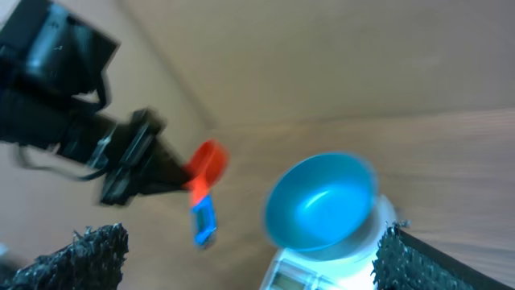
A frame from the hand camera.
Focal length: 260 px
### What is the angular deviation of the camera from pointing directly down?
63°

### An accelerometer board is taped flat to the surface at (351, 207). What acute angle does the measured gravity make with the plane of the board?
78°

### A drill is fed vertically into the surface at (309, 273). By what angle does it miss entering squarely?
6°

